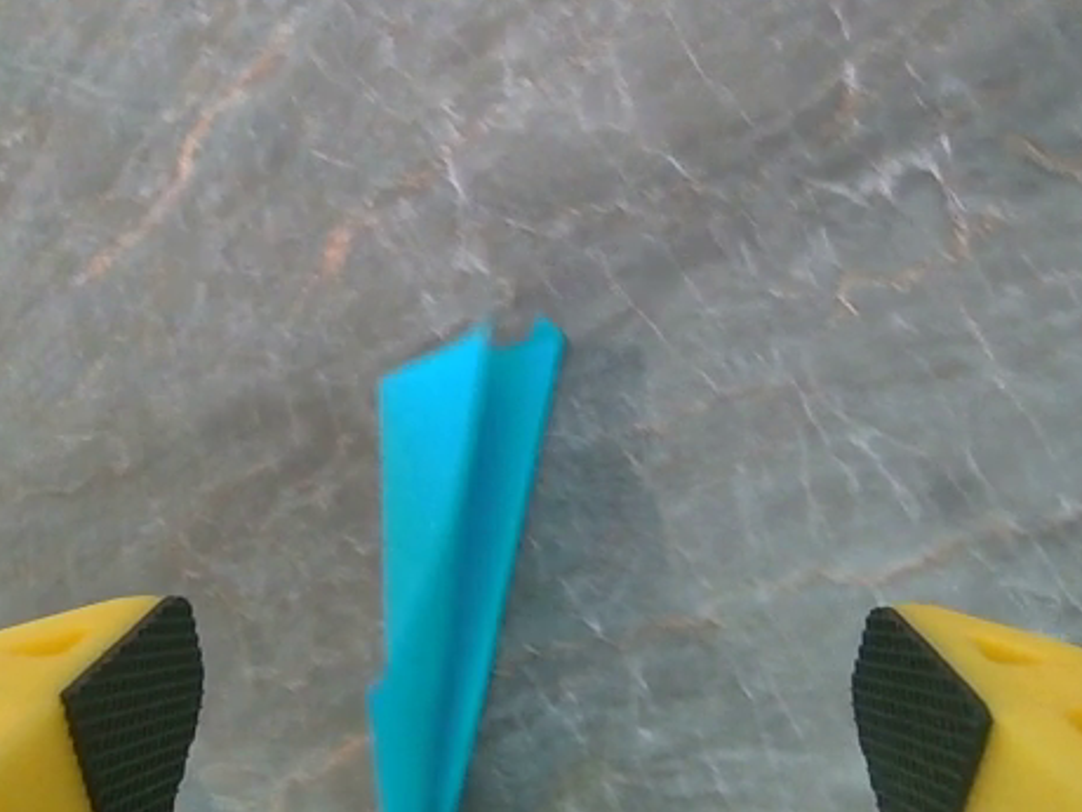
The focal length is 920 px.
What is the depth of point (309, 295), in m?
0.36
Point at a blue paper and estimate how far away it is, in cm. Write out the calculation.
Position in the image: (464, 408)
Endpoints: (378, 787), (480, 327)
Apparent size = √((480 - 378)² + (787 - 327)²) = 471 px
True size ≈ 15.3 cm
Distance from the camera = focal length · true size / apparent size = 920 · 15.3 / 471 = 29.9 cm
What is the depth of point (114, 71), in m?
0.46
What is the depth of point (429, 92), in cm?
33.4
